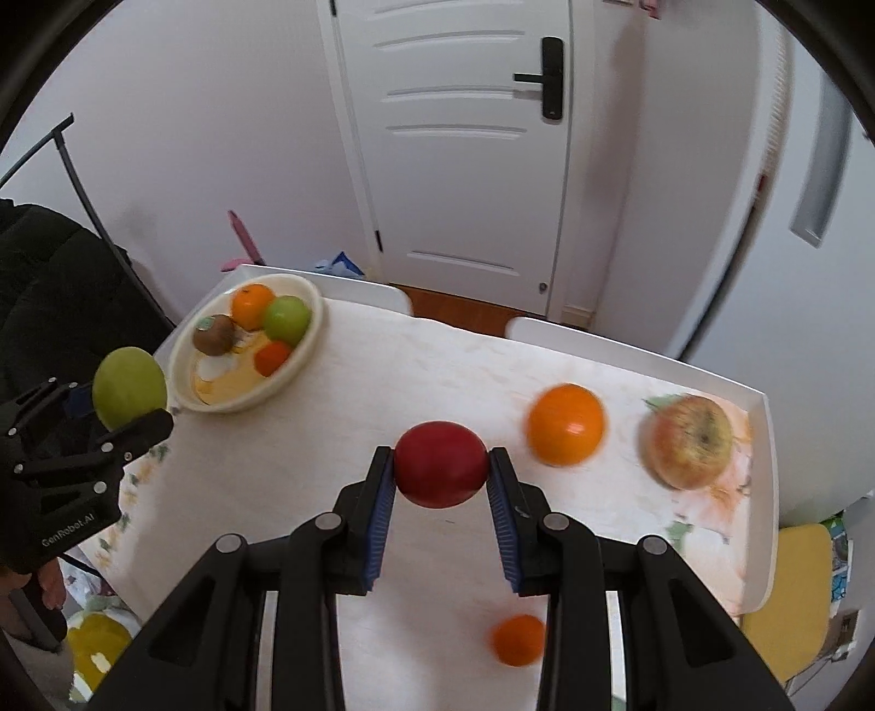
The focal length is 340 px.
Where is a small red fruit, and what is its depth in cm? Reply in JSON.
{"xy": [439, 462], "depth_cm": 10.5}
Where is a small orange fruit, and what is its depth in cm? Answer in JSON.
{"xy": [519, 637], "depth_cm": 14.2}
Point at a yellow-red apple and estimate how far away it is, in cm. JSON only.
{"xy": [691, 441], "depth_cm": 17.7}
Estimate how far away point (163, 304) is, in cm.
63.1
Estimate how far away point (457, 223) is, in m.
1.18
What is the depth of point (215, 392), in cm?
29.9
